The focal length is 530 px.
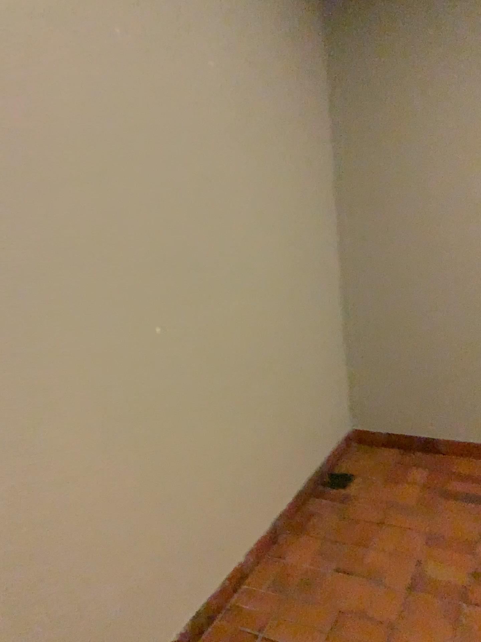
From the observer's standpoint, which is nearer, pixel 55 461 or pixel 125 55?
pixel 55 461

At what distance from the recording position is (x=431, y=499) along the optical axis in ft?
8.40

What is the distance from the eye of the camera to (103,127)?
4.97 ft

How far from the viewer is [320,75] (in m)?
3.02

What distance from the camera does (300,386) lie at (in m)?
2.82

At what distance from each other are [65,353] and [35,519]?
408mm

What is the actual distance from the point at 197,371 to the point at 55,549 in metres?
0.78

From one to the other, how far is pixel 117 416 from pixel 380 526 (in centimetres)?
144

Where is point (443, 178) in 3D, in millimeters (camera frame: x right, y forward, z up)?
(1057, 2770, 703)

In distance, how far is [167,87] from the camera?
5.90ft

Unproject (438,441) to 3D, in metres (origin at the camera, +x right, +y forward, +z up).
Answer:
(1.15, 3.08, -0.73)

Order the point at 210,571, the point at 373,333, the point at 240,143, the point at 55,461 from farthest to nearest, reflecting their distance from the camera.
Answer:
the point at 373,333 → the point at 240,143 → the point at 210,571 → the point at 55,461

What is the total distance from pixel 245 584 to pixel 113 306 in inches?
49.7

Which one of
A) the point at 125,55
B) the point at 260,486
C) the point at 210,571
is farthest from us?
the point at 260,486

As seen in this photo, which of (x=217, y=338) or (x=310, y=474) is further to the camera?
(x=310, y=474)

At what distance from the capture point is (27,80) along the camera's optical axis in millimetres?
1295

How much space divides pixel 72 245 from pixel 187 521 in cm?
106

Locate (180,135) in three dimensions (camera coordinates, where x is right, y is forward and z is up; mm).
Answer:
(-205, 1857, 619)

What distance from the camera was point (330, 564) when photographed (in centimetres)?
216

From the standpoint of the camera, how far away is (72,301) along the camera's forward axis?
4.64ft

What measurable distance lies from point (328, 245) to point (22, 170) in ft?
6.95

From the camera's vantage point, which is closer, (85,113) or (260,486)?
(85,113)

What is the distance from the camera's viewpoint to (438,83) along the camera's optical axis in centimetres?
269
